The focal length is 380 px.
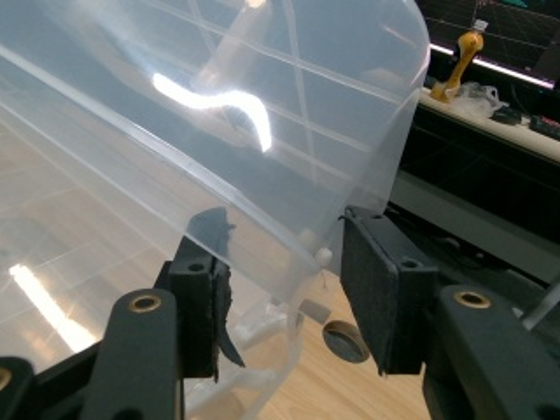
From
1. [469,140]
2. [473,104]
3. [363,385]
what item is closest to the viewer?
[363,385]

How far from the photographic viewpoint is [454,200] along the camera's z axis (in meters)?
1.56

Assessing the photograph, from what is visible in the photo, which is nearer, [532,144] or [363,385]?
[363,385]

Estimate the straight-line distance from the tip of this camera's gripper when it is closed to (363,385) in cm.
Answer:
28.2

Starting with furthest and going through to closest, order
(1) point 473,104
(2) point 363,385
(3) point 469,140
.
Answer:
(1) point 473,104 → (3) point 469,140 → (2) point 363,385

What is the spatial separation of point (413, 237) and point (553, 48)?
0.97 metres

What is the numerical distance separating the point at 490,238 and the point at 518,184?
312 mm

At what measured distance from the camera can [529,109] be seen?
1330 millimetres

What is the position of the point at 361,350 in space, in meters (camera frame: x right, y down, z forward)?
(0.078, 0.137, 0.375)

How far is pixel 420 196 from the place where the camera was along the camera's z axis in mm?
1602

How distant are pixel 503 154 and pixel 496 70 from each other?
550 mm

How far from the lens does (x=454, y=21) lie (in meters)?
1.31

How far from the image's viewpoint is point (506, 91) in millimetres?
1327

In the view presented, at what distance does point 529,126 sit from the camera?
1.22 meters

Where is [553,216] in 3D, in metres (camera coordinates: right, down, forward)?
(1.131, 0.025, 1.646)

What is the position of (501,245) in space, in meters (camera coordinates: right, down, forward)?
(0.844, 0.137, 1.510)

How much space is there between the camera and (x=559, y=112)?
130.3cm

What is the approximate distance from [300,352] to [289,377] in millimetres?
28

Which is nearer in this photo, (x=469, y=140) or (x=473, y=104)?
(x=469, y=140)

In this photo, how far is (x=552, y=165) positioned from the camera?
903 mm

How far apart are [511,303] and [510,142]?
3.472ft

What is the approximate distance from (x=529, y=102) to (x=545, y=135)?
0.20m

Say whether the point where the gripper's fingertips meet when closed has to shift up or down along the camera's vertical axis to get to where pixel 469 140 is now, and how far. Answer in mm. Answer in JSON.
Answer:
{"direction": "up", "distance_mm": 174}

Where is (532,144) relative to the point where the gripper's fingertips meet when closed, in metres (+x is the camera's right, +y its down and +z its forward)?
(0.631, -0.172, 0.880)

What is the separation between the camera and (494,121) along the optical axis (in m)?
1.13
